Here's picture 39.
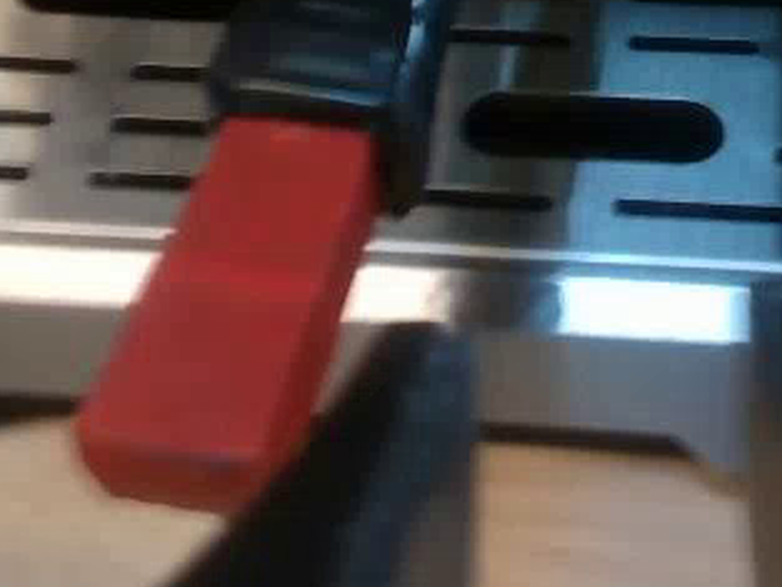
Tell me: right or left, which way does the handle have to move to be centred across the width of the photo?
right
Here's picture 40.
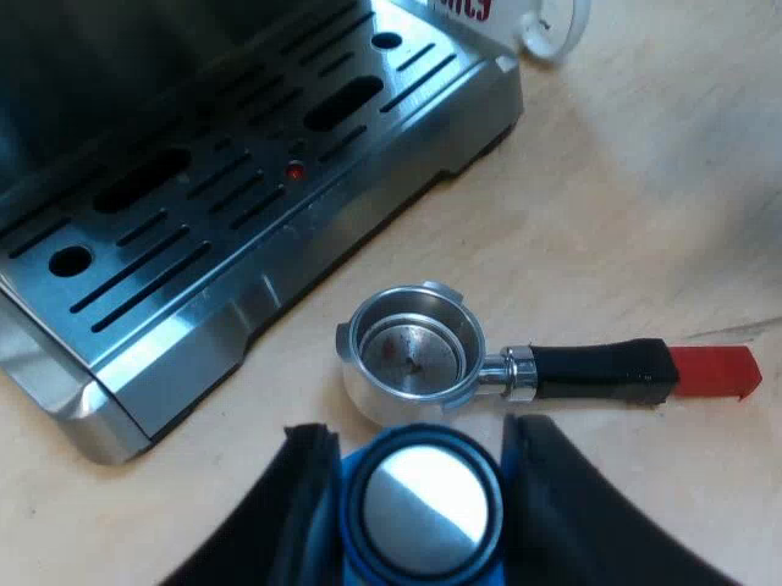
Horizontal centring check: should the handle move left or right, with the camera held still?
left
